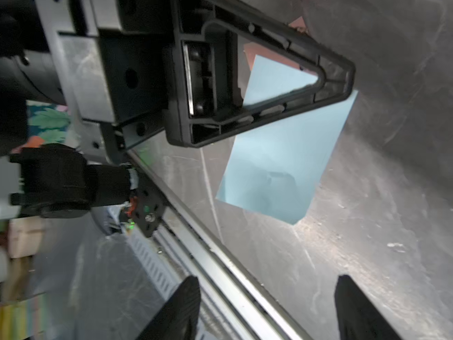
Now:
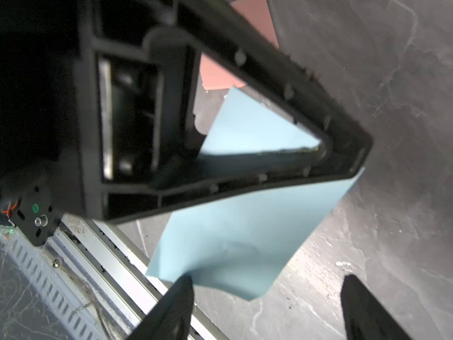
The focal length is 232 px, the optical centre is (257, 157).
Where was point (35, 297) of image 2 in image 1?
[146, 277]
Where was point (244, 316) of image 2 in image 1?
[304, 296]
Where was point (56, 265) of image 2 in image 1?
[159, 252]
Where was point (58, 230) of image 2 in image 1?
[160, 225]
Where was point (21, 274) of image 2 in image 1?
[137, 260]
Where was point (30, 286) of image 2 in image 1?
[143, 269]
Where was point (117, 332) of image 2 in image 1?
[202, 308]
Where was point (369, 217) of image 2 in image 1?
[417, 197]
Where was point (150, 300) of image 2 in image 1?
[228, 282]
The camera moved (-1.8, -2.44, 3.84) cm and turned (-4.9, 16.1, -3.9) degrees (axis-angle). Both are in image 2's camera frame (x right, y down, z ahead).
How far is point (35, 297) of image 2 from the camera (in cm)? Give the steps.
In image 1: (146, 277)
Lens distortion: small, but non-square pixels can throw off triangulation
Estimated depth ≈ 29.4 cm
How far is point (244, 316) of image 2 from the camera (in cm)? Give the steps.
In image 1: (304, 296)
Lens distortion: small, but non-square pixels can throw off triangulation
Estimated depth ≈ 21.9 cm
